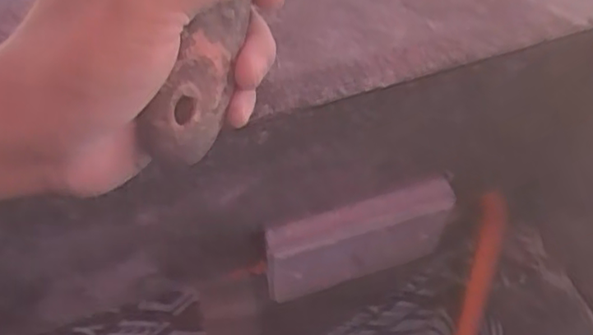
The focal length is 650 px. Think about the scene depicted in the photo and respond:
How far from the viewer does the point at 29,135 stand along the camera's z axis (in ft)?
0.699

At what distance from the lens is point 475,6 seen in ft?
1.087

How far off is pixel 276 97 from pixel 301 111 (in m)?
0.013

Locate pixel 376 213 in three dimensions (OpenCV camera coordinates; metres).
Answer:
(0.046, 0.026, 0.372)

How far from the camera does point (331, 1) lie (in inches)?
12.37

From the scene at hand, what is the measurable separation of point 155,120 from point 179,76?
19 millimetres

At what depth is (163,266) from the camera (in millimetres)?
359

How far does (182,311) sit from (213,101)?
0.316 meters

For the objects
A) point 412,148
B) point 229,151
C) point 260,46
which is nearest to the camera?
point 260,46

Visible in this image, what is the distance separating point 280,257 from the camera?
358 mm

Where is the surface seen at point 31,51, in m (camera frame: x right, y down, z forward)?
(-0.087, -0.038, 0.211)

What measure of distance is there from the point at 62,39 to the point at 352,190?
19.5 centimetres

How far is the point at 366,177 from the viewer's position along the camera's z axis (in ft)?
1.172

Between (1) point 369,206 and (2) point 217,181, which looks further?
(1) point 369,206

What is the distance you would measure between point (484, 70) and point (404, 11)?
2.04 inches

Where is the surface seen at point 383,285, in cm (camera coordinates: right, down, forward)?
(8.2, 11.1, 61.0)

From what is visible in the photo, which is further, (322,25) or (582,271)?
(582,271)

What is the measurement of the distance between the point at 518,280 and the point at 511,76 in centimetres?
24.7

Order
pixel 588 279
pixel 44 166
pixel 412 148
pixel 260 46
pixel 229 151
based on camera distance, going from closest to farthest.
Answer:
pixel 44 166 → pixel 260 46 → pixel 229 151 → pixel 412 148 → pixel 588 279

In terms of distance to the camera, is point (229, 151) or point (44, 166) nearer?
point (44, 166)

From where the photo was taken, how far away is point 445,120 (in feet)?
1.129

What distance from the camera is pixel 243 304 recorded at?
1.783 feet

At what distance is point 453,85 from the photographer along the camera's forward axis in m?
0.317
